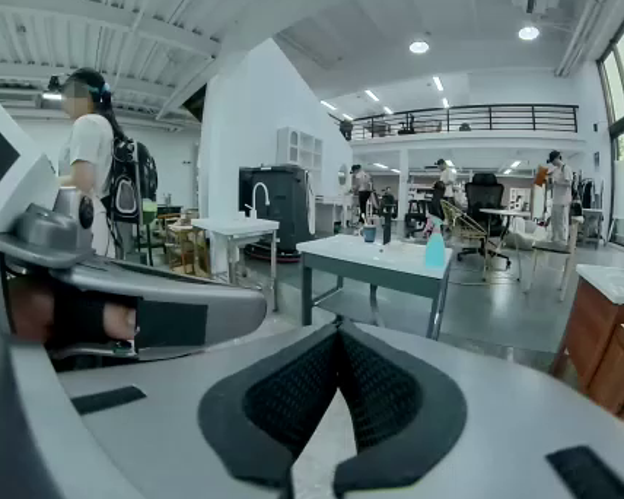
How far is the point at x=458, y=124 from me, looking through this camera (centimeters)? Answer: 472.2 centimeters
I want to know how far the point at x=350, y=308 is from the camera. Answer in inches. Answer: 47.0 inches
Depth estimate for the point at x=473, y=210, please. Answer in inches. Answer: 90.3 inches
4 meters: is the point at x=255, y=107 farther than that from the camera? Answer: No
